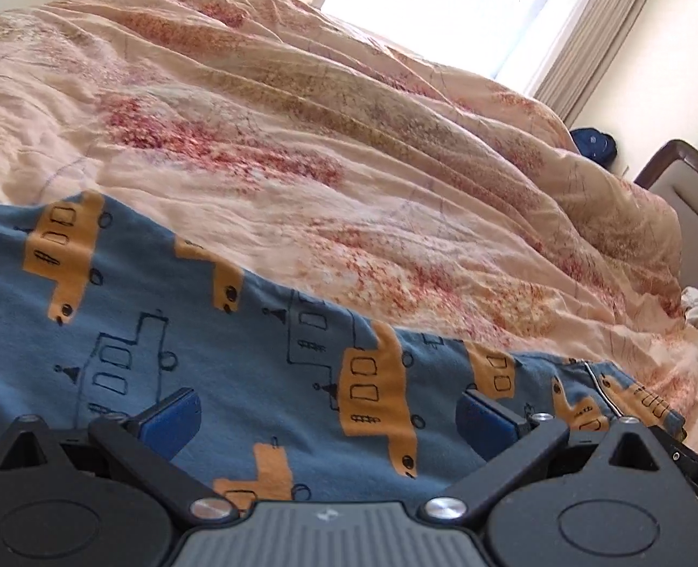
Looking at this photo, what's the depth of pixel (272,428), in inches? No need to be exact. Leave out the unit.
7
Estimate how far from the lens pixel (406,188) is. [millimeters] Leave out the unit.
424
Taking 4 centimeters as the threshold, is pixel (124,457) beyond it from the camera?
yes
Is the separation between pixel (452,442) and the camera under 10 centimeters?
no
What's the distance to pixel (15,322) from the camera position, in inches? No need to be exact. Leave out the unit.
6
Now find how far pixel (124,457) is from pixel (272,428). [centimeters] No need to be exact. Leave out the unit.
12
